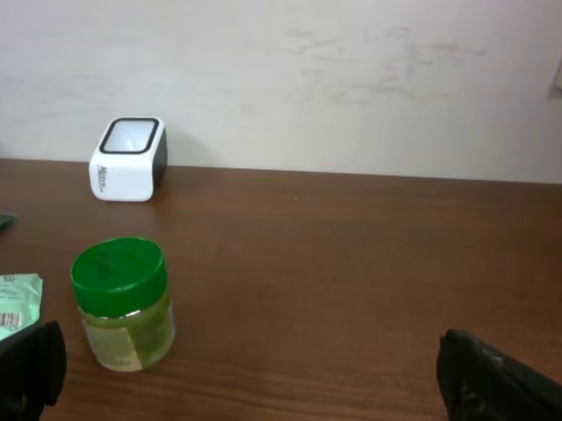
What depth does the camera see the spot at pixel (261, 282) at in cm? Approximately 38.6 cm.
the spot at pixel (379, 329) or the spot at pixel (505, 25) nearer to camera The spot at pixel (379, 329).
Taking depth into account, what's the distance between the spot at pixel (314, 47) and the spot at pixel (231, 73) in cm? Approximately 12.7 cm.
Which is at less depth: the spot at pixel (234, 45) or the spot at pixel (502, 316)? The spot at pixel (502, 316).
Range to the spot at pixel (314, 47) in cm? Approximately 54.9 cm.
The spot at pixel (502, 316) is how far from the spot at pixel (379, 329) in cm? Approximately 11.6 cm.
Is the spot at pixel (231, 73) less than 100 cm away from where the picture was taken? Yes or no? Yes.
